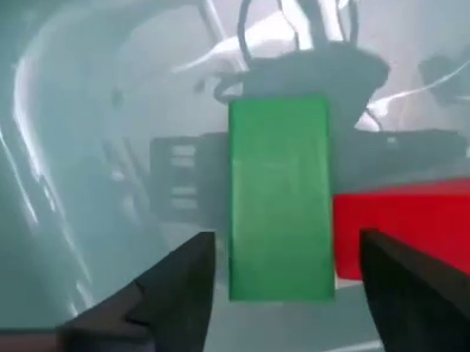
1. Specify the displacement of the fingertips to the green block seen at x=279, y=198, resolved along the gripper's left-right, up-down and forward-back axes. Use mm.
2 millimeters left, 15 millimeters up and 1 millimeter forward
